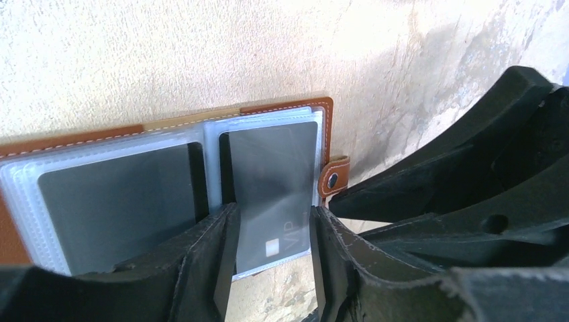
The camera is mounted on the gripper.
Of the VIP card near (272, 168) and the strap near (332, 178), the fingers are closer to the VIP card.
